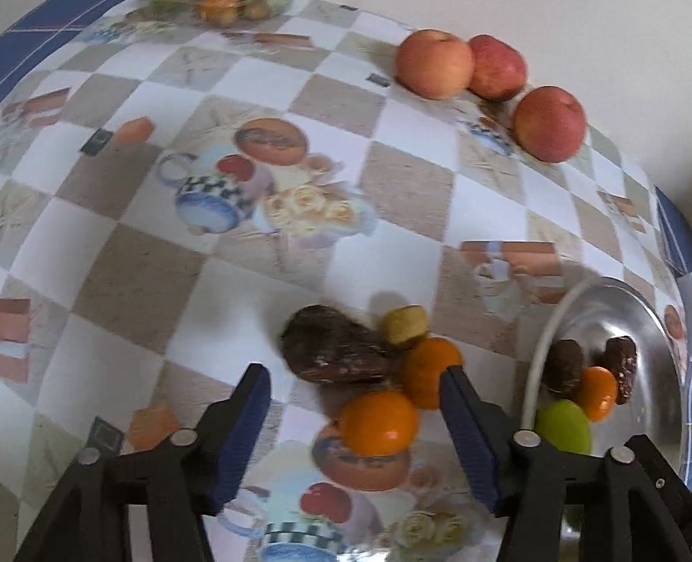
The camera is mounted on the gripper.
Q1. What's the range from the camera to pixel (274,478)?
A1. Depth: 15 centimeters.

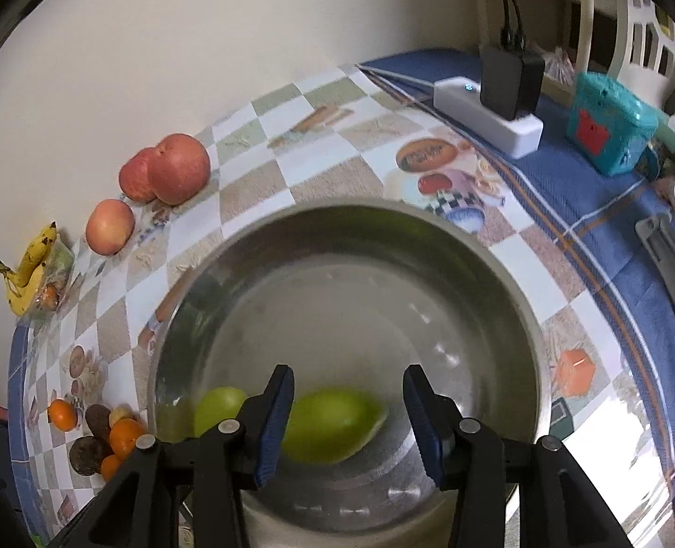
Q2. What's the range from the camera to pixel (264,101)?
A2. Depth: 34 centimeters.

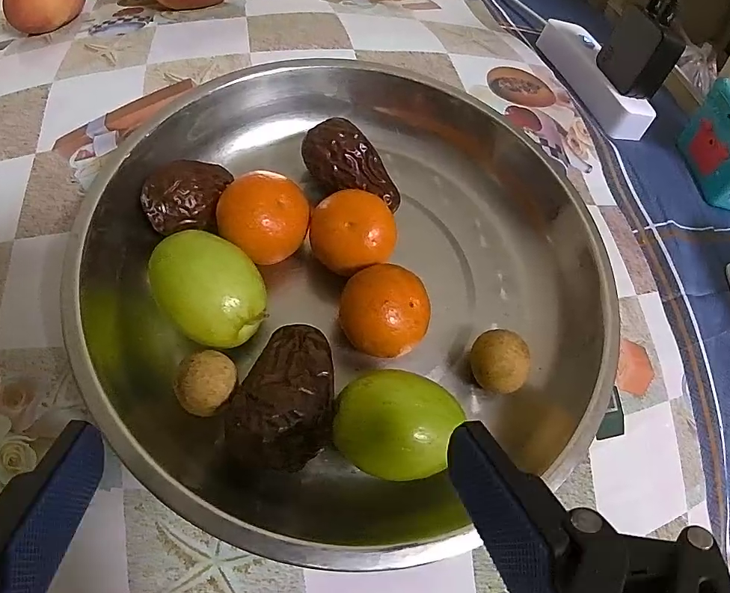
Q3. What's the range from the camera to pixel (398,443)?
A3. Depth: 14 centimeters.

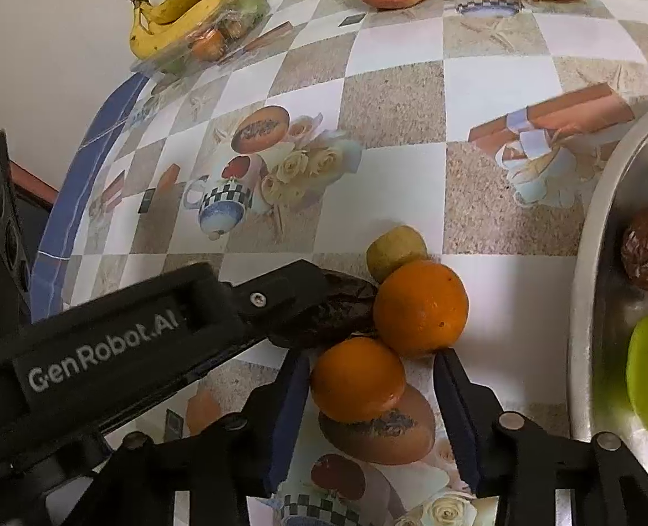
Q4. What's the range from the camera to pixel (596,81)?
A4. Depth: 12 centimeters.

